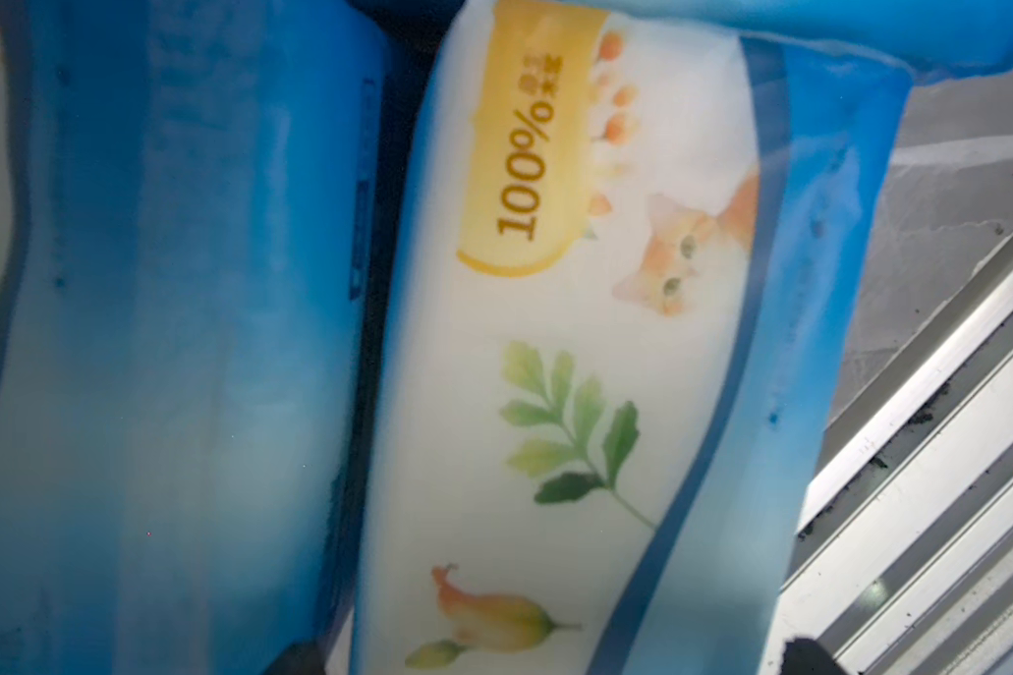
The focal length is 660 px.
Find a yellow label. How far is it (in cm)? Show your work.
Pixel: (529, 181)
Endpoints: (474, 132), (588, 144)
Apparent size = √((588 - 474)² + (144 - 132)²) = 115 px
Physical size ≈ 1.5 cm
Depth = focal length · physical size / apparent size = 660 · 1.5 / 115 = 8.6 cm
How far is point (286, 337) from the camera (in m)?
0.092
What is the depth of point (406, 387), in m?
0.091
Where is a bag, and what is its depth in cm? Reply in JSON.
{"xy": [647, 173], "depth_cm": 8.6}
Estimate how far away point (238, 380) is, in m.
0.091
